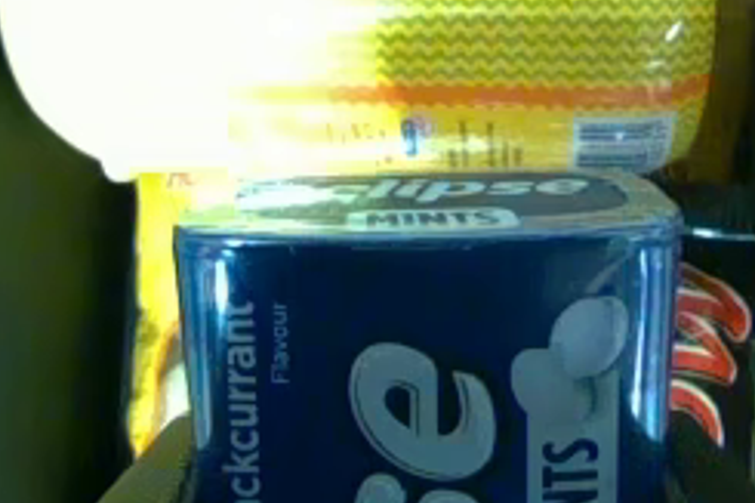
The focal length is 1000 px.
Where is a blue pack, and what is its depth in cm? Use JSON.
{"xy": [429, 316], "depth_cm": 7.4}
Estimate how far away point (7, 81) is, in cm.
14.2
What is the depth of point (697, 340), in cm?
13.5
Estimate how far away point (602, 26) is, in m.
0.119
